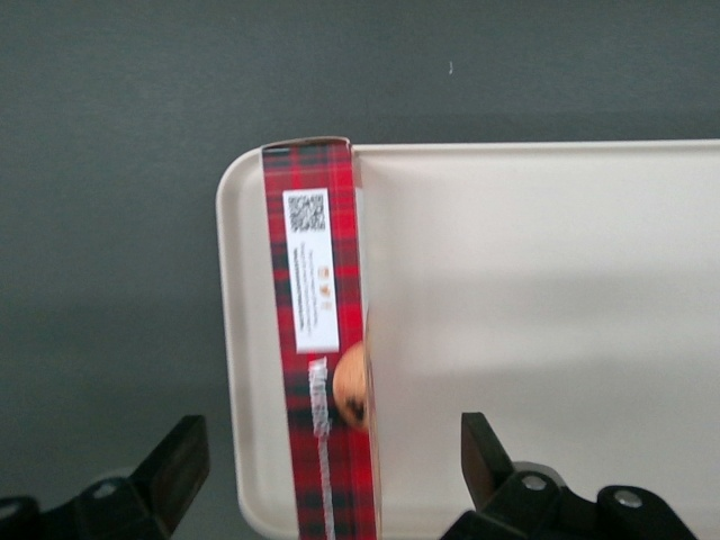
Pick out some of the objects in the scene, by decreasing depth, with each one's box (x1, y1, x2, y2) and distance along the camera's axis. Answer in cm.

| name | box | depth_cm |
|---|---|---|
| white plastic tray | [217, 141, 720, 540] | 25.7 |
| red plaid cookie box | [262, 138, 379, 540] | 16.7 |

